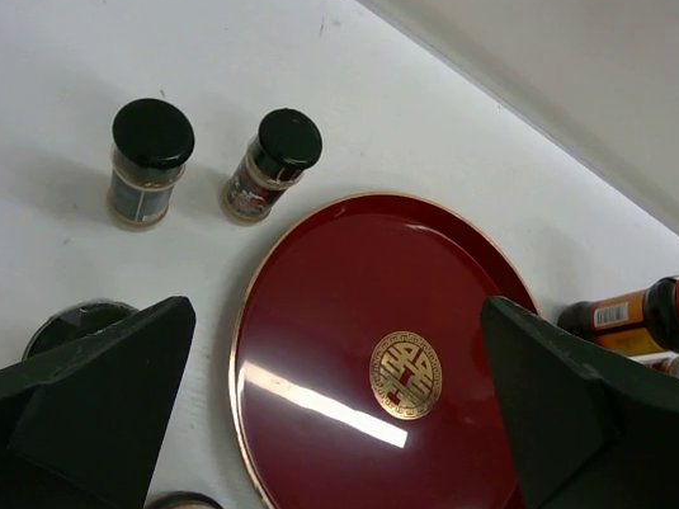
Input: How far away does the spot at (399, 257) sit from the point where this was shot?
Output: Around 43.5 cm
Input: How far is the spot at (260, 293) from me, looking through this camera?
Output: Around 36.4 cm
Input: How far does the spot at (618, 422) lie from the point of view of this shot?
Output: Around 7.3 cm
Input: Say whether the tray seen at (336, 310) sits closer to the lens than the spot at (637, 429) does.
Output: Nope
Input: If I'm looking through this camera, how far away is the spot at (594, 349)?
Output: Around 9.9 cm
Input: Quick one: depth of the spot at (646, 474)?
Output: Around 6.6 cm
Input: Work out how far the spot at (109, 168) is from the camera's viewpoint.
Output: Around 34.9 cm
